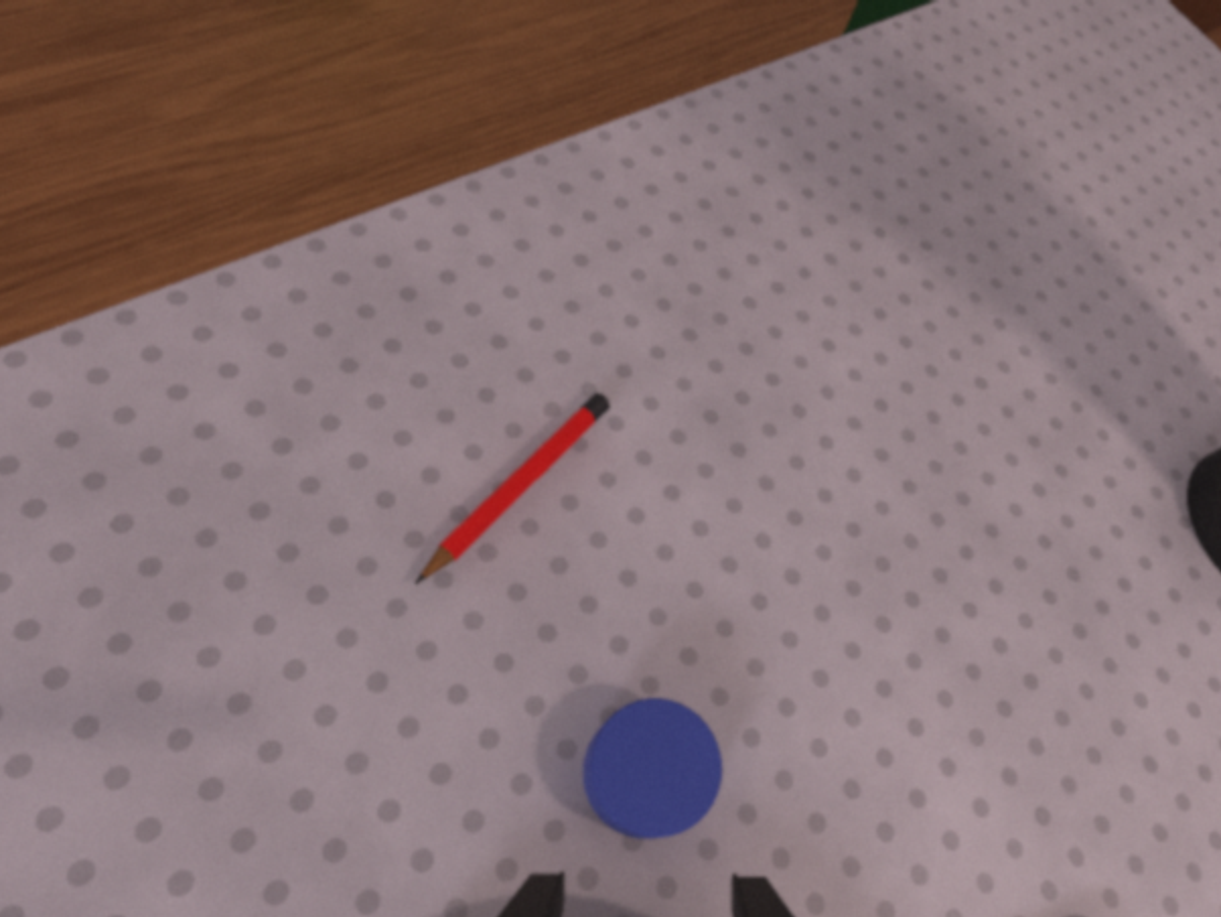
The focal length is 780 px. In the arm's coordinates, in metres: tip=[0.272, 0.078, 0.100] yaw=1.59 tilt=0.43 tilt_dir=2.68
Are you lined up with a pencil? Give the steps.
Pencil: at (516, 485)
Where the gripper would land: (570, 879)
Offset right in the picture ≈ -0.030 m
Offset up in the picture ≈ 0.139 m
Picture right, in the arm's axes = (cos(yaw), sin(yaw)) = (cos(1.59), sin(1.59)) = (-0.019, 1.000)
Picture up, in the arm's axes = (-sin(yaw), cos(yaw)) = (-1.000, -0.019)
Move = offset right × picture right + offset up × picture up = -0.030 × (-0.019, 1.000) + 0.139 × (-1.000, -0.019) = (-0.138, -0.033) m
New position = tip + move = (0.272, 0.078) + (-0.138, -0.033) = (0.134, 0.045) m
Distance to move = √((-0.138)² + (-0.033)²) = 0.142 m
Lined up (within 0.02 m)? 0.142 ≥ 0.02, so no
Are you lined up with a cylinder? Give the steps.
Cylinder: at (652, 769)
Where the gripper would land: (570, 879)
Offset right in the picture ≈ 0.023 m
Offset up in the picture ≈ 0.034 m
Picture right, in the arm's axes = (cos(yaw), sin(yaw)) = (cos(1.59), sin(1.59)) = (-0.019, 1.000)
Picture up, in the arm's axes = (-sin(yaw), cos(yaw)) = (-1.000, -0.019)
Move = offset right × picture right + offset up × picture up = 0.023 × (-0.019, 1.000) + 0.034 × (-1.000, -0.019) = (-0.034, 0.022) m
New position = tip + move = (0.272, 0.078) + (-0.034, 0.022) = (0.238, 0.100) m
Distance to move = √((-0.034)² + 0.022²) = 0.040 m
Lined up (within 0.02 m)? 0.040 ≥ 0.02, so no
